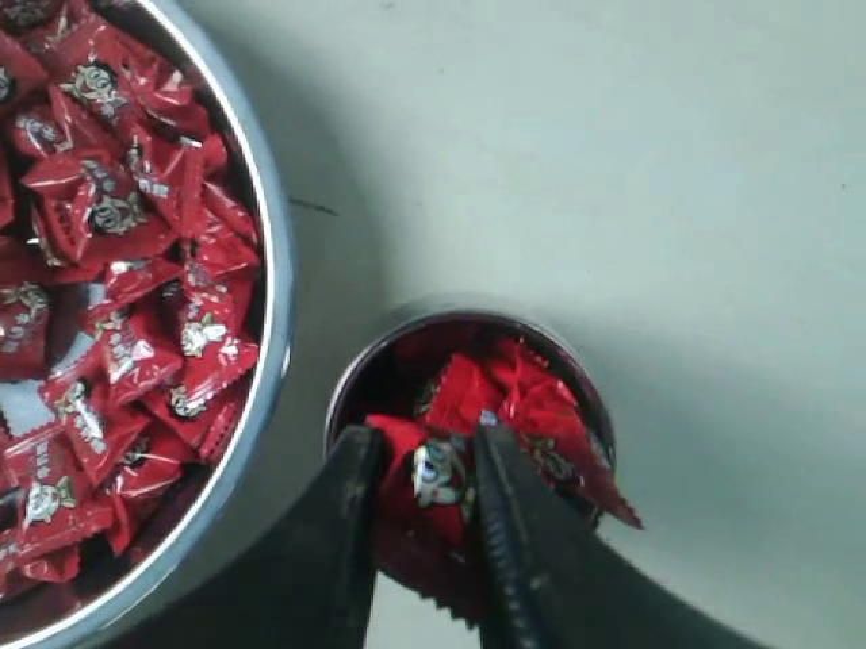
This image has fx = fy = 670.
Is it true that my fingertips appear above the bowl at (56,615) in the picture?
Yes.
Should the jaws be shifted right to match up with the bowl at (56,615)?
No.
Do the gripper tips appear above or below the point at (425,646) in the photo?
Above.
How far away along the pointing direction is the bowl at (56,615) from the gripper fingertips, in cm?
5.0 cm.
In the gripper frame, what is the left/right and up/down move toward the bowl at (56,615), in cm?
10.8 cm to the left, 8.3 cm down.
